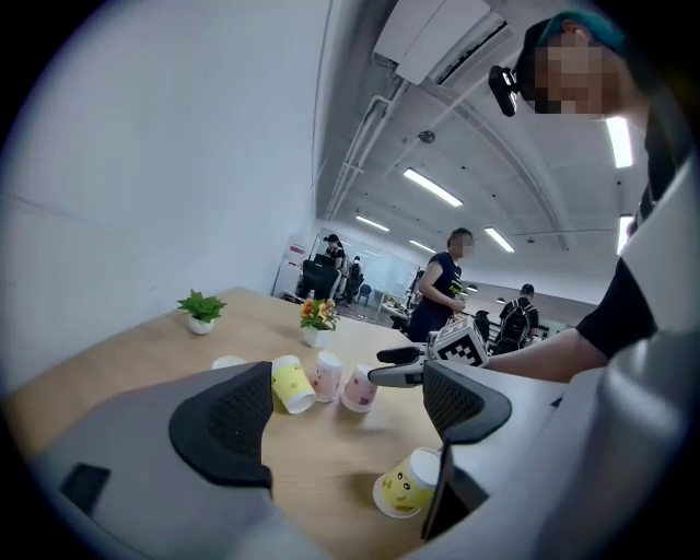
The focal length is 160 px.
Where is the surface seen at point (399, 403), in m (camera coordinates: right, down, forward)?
(0.118, 0.297, 0.335)

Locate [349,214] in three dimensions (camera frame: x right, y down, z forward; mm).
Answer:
(-50, -2232, 5375)

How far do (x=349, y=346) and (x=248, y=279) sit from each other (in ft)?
3.062

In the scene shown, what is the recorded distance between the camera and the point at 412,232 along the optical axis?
566.9cm

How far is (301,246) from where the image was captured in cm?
227.6

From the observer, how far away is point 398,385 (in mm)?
243

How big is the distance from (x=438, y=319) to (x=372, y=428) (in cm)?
124.1

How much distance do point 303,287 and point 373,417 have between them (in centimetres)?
212.1

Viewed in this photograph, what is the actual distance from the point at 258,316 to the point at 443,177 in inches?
169.17

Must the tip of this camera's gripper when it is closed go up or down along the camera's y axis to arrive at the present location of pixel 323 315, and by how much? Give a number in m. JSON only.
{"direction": "down", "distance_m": 0.049}

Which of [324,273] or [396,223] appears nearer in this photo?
[324,273]

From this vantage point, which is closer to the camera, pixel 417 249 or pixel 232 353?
pixel 232 353

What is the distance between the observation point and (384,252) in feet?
18.077

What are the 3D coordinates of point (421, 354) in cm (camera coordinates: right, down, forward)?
(13.6, 14.4, 28.8)

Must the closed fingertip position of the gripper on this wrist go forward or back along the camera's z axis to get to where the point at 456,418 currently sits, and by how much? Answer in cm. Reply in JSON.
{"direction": "back", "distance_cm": 6.5}

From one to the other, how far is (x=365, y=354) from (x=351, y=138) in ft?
11.034

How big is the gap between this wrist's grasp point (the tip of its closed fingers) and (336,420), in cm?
24.1

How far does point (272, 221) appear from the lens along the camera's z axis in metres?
1.255

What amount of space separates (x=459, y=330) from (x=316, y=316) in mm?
364

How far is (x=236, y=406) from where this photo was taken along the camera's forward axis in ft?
0.154

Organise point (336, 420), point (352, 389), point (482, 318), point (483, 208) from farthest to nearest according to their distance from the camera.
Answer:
point (483, 208)
point (482, 318)
point (352, 389)
point (336, 420)

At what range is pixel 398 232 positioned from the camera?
5652mm

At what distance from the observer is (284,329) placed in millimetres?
536

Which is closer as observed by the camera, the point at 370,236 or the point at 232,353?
the point at 232,353

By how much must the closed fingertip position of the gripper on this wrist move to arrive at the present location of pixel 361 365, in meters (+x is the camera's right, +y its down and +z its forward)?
(0.013, 0.120, 0.201)

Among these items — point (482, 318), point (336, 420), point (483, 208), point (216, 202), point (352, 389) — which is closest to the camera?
point (336, 420)

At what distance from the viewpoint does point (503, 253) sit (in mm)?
4230
